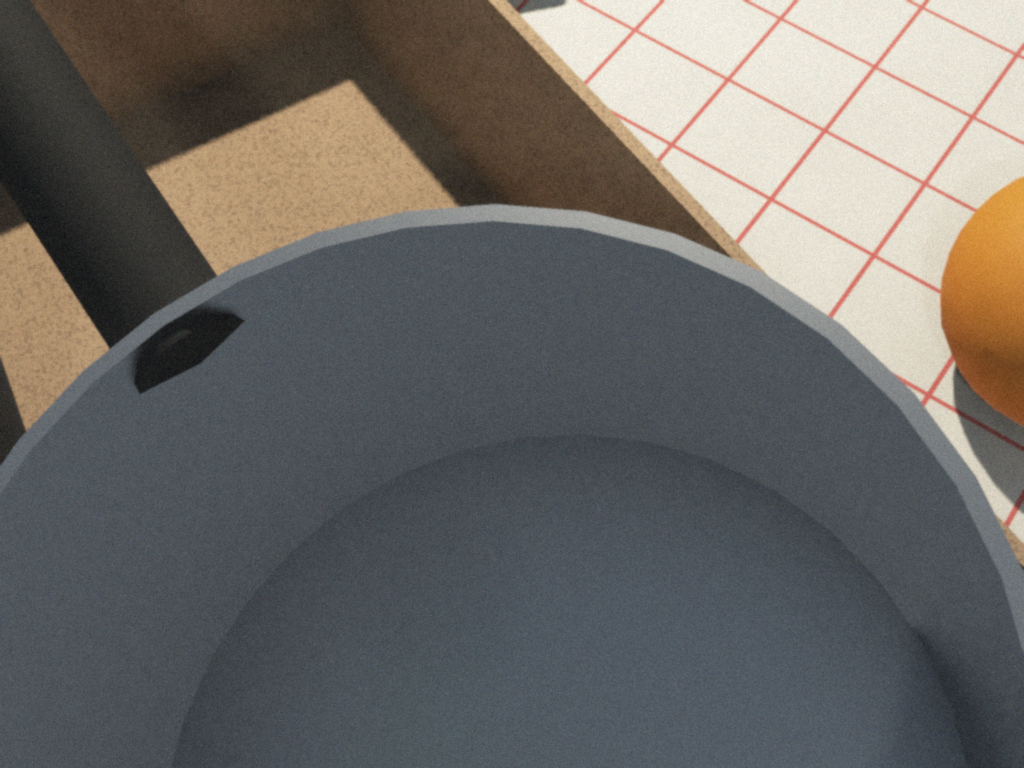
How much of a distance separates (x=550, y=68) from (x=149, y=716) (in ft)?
0.674

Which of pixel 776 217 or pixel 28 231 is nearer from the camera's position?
pixel 28 231

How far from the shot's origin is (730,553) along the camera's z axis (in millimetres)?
314

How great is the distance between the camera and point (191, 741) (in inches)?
12.69

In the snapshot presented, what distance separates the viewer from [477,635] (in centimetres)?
31.8

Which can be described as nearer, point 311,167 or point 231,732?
point 231,732

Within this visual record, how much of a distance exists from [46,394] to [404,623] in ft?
0.539

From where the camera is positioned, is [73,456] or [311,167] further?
[311,167]

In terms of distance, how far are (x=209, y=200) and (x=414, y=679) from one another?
21.2cm

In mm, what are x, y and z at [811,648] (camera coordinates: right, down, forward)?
(58, 51, 303)

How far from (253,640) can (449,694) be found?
0.145 ft

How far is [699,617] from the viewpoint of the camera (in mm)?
310

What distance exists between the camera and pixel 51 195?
263mm

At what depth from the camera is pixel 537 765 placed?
306 millimetres

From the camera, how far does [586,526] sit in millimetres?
322

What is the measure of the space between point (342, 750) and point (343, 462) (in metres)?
0.058

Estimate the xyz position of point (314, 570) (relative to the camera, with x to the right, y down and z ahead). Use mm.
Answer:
(-42, 39, 331)

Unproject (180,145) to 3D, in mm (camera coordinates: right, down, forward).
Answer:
(-104, -75, 491)

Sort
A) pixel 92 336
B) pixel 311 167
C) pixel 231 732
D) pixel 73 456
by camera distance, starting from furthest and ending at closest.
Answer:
pixel 311 167, pixel 92 336, pixel 231 732, pixel 73 456

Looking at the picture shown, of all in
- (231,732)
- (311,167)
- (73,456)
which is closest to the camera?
(73,456)

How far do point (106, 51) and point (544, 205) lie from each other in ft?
0.458

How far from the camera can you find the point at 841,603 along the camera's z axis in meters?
0.305

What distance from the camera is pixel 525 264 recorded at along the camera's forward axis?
0.260 metres
